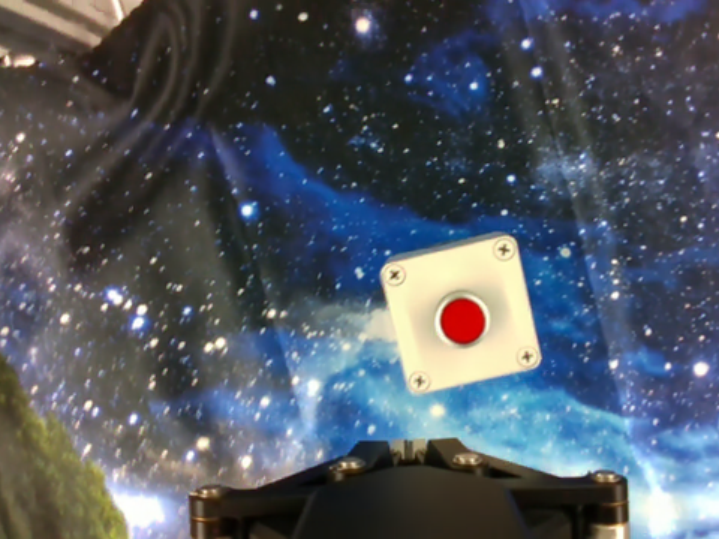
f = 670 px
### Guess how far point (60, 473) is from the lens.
The camera is 47.9 centimetres from point (60, 473).

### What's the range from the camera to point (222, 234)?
Somewhere near 45.1 centimetres.

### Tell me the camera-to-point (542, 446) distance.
The camera is 44.4 centimetres from point (542, 446).

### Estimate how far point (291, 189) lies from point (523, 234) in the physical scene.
My estimate is 15.3 centimetres.

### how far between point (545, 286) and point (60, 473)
Roughly 35.2 centimetres.

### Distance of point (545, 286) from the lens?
I'd say 43.4 centimetres.

